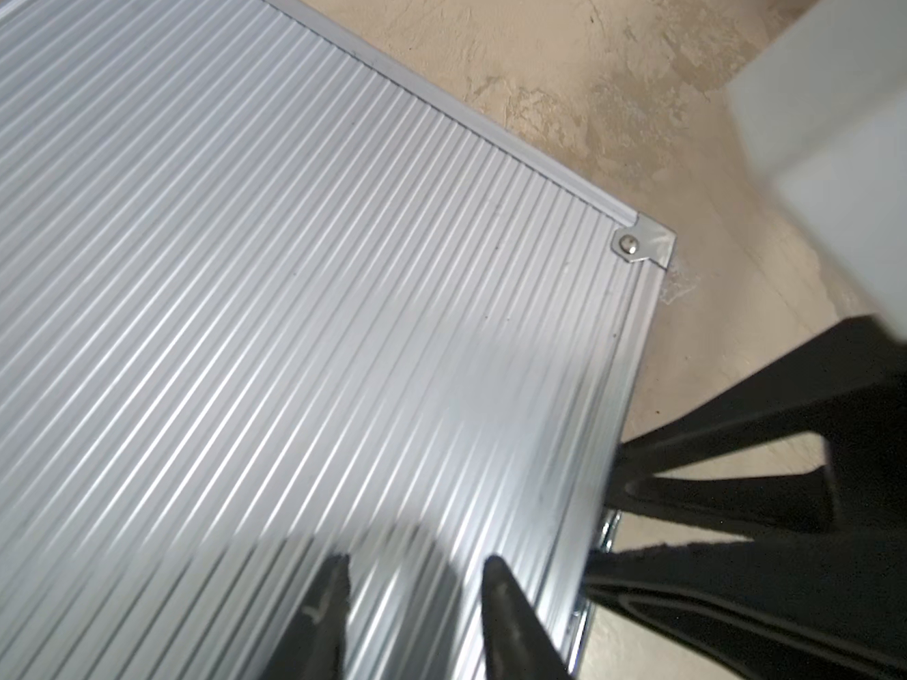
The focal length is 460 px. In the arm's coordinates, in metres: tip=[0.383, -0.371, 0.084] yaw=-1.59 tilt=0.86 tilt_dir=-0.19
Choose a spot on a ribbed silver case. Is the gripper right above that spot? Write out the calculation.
Ribbed silver case: at (208, 273)
Where the gripper would land: (414, 572)
Offset right in the image: about -0.051 m
Offset up in the image: about 0.063 m
Image right, in the arm's axes = (cos(yaw), sin(yaw)) = (cos(-1.59), sin(-1.59)) = (-0.019, -1.000)
Image up, in the arm's axes = (-sin(yaw), cos(yaw)) = (1.000, -0.019)
Move = offset right * image right + offset up * image up = -0.051 * (-0.019, -1.000) + 0.063 * (1.000, -0.019) = (0.064, 0.050) m
Goal = tip + move = (0.383, -0.371) + (0.064, 0.050) = (0.447, -0.321) m
Distance to move = sqrt(0.064^2 + 0.050^2) = 0.081 m
Lined up (within 0.02 m)? 0.081 >= 0.02, so no
